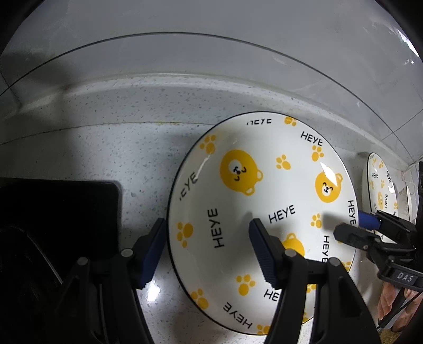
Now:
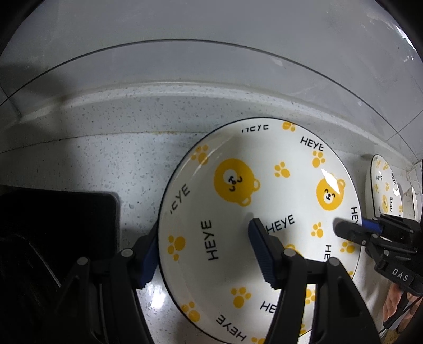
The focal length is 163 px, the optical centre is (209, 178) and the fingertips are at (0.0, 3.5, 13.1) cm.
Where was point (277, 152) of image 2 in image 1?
[279, 145]
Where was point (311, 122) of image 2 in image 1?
[310, 118]
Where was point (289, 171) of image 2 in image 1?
[290, 164]
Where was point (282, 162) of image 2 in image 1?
[283, 155]
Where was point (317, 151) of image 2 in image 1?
[316, 145]
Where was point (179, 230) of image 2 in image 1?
[187, 217]
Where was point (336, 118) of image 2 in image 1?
[334, 115]
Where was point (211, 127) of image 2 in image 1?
[213, 119]
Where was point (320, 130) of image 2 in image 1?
[318, 125]
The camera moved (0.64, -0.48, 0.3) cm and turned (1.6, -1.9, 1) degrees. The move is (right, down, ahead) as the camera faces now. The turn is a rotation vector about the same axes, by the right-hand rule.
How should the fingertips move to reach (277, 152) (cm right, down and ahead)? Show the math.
In image 1: (279, 145)
Lens distortion: small
Corrected for the turn = (279, 145) rotated by (-1.6, 1.9, -1) degrees = (285, 148)
Shift in x = 285 - 277 = 8 px, too small to triangulate
Depth by eye ≈ 13.9 cm
Right of the camera ≈ 6.3 cm
Down from the camera ≈ -2.4 cm
From the fingertips = (right, down, depth) - fingertips = (6.3, -2.4, 13.9) - (0.0, 3.5, 13.1) = (6.3, -5.9, 0.8) cm
Would closing now pinch that exact spot? no
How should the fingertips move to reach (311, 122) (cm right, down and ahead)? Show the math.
In image 1: (310, 118)
Lens distortion: too large to triangulate
Depth by eye ≈ 14.1 cm
Right of the camera ≈ 10.9 cm
Down from the camera ≈ -5.9 cm
From the fingertips = (right, down, depth) - fingertips = (10.9, -5.9, 14.1) - (0.0, 3.5, 13.1) = (10.9, -9.4, 1.0) cm
Would closing now pinch that exact spot? no
